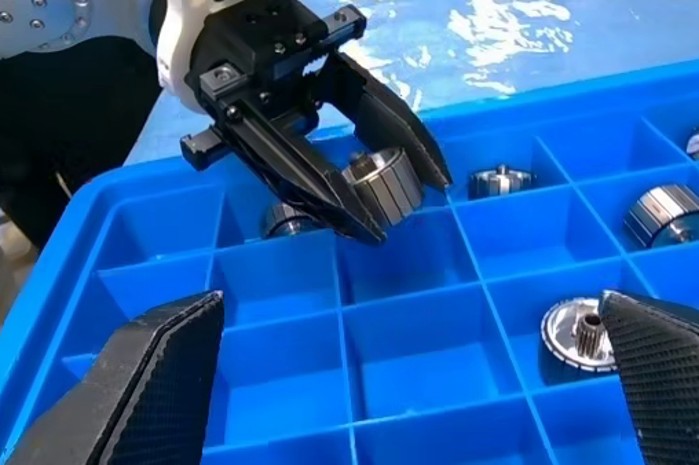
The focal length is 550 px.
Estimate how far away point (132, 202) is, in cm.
26.4
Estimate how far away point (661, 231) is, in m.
0.221
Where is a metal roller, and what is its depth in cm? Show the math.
Location: (381, 178)
Edges: (367, 154), (410, 213)
Size in pixels = sqrt((410 - 367)^2 + (213 - 154)^2) = 73 px
Physical size: about 2.6 cm
Distance = focal length * physical size / size in pixels = 550 * 2.6 / 73 = 19.6 cm
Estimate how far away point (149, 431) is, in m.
0.068
